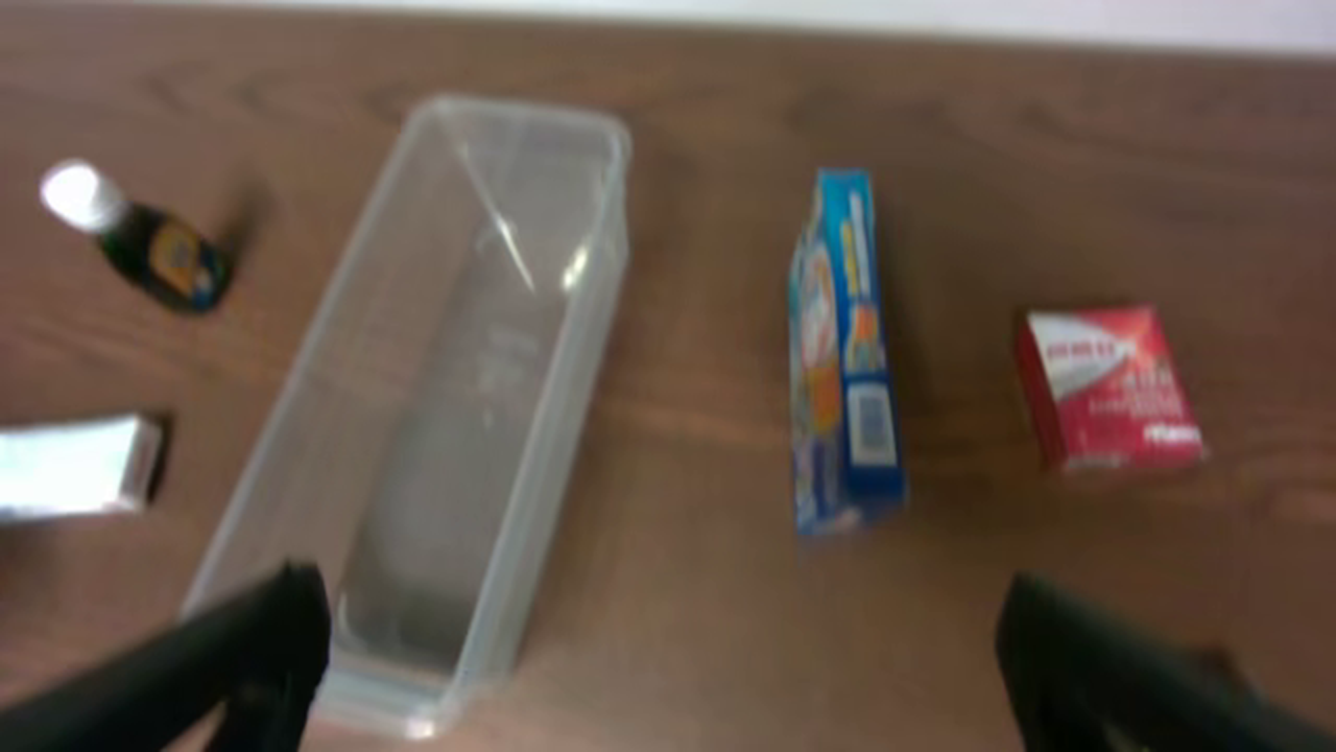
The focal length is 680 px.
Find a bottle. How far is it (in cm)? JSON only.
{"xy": [159, 253], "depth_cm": 41.2}
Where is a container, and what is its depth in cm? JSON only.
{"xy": [401, 487], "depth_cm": 40.4}
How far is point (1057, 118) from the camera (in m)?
0.482
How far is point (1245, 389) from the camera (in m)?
0.395
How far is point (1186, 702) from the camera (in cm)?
6.3
